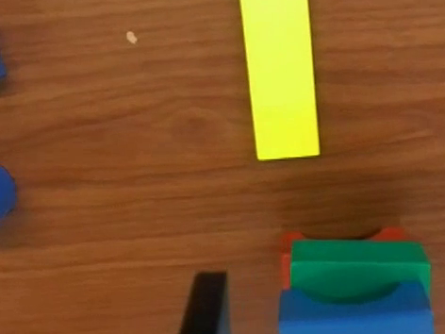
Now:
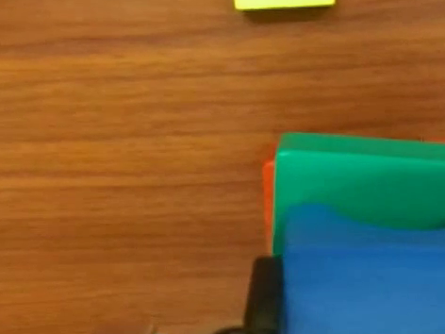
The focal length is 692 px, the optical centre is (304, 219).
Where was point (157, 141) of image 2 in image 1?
[207, 235]
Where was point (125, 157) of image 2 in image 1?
[186, 246]
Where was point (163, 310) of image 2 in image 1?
out of view
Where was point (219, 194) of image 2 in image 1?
[248, 266]
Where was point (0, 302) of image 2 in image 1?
out of view
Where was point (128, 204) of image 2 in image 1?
[189, 275]
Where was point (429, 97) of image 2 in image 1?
[382, 201]
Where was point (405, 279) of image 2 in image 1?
out of view
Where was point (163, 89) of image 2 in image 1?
[210, 203]
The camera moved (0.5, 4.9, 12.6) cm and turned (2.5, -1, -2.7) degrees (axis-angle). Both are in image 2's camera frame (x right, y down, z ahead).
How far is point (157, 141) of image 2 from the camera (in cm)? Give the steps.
In image 1: (207, 235)
Lens distortion: small
Corrected for the turn = (207, 235) rotated by (-2.5, 1, 2.7) degrees = (218, 261)
Disparity in y = 261 - 141 = 120 px
Pixels from centre = 261 - 219 = 42 px
Depth = (focal length * move down - pixels from centre * move ahead) / disparity = (692 * 4.9 - 42 * 12.6) / 120 = (3390.8 - 529.2) / 120 = 2861.6 / 120 = 23.8 cm
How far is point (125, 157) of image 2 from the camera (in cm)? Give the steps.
In image 1: (186, 246)
Lens distortion: small
Corrected for the turn = (186, 246) rotated by (-2.5, 1, 2.7) degrees = (196, 271)
Disparity in y = 271 - 157 = 114 px
Pixels from centre = 271 - 219 = 52 px
Depth = (focal length * move down - pixels from centre * move ahead) / disparity = (692 * 4.9 - 52 * 12.6) / 114 = (3390.8 - 655.2) / 114 = 2735.6 / 114 = 24.0 cm
